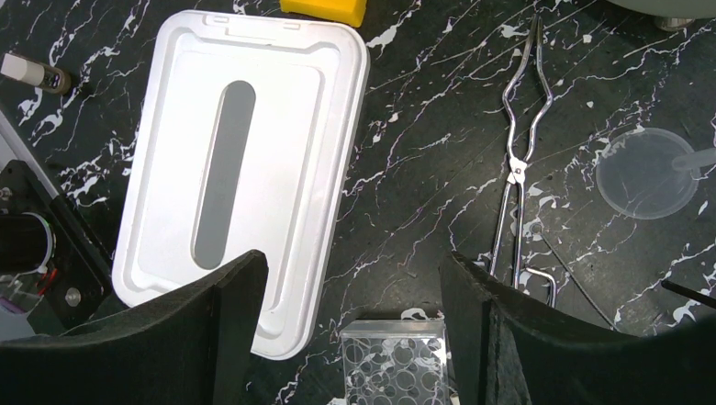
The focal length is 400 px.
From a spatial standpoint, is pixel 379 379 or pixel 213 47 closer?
pixel 379 379

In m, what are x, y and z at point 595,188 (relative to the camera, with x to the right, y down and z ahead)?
(0.172, -0.010, 0.281)

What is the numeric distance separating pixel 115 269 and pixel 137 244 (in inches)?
1.27

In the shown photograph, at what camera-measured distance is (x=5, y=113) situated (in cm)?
47.2

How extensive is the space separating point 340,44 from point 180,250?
0.232 meters

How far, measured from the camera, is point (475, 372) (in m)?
0.098

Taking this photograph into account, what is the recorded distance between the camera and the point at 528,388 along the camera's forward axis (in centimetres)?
6.6

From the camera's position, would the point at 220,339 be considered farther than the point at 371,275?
No

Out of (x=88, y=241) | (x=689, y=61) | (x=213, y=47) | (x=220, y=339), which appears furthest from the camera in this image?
(x=88, y=241)

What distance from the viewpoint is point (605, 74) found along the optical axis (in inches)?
11.11

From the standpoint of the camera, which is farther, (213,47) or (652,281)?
(213,47)

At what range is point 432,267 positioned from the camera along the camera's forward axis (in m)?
0.314

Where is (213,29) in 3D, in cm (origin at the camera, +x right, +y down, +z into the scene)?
(-13.2, -15.7, 36.9)

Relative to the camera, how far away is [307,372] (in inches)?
13.53

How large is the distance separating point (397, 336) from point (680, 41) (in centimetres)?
29.6

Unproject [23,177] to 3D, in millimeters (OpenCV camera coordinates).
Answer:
(-371, -27, 450)

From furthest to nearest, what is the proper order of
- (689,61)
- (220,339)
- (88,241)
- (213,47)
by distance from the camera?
(88,241) → (213,47) → (689,61) → (220,339)

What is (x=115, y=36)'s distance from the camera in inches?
16.73

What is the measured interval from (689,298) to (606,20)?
0.654ft

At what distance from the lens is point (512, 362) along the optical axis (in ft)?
0.242

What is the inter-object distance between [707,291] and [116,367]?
33.8cm

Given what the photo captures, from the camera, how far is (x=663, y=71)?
0.271 meters

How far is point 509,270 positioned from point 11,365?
11.65 inches
